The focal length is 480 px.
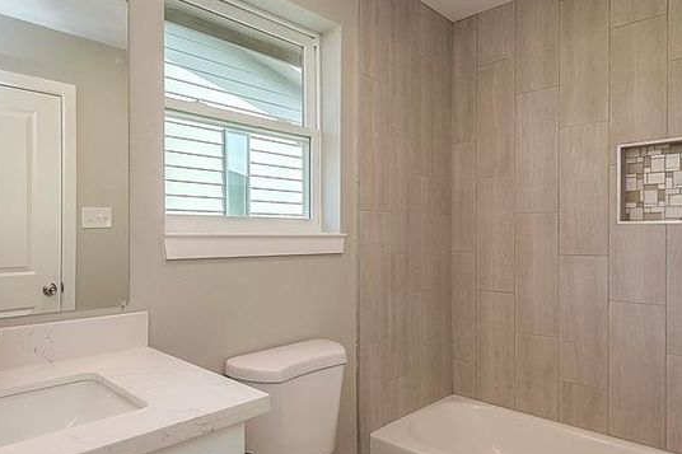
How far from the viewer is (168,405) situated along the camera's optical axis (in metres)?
0.92

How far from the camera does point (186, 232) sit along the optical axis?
1603 millimetres

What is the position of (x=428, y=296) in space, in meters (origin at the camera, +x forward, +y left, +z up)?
(2.50, -0.43, -0.35)

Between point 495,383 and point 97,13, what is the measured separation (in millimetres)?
2393

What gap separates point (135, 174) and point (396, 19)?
1.52 meters

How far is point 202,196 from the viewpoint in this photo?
1676 millimetres

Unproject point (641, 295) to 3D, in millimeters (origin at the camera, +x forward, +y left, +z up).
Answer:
(2128, -1245, -282)

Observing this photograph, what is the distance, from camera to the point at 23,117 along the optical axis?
3.63 feet

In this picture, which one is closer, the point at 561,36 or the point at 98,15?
the point at 98,15

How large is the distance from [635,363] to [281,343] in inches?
59.2

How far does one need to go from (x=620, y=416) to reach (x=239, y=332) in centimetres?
169

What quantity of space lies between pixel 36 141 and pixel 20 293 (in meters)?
0.38

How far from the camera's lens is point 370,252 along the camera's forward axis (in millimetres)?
2138

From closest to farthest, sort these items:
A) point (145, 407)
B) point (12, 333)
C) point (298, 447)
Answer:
point (145, 407), point (12, 333), point (298, 447)

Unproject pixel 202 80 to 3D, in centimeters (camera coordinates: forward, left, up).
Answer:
(169, 51, 54)

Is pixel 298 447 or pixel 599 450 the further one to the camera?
pixel 599 450

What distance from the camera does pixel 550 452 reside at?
2.29 meters

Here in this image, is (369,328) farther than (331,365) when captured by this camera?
Yes

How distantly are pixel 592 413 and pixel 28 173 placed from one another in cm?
240

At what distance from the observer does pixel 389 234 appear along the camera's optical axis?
2241 mm

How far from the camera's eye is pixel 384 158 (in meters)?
2.20

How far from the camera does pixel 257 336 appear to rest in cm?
169

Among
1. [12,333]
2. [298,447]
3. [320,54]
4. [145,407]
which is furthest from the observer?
[320,54]
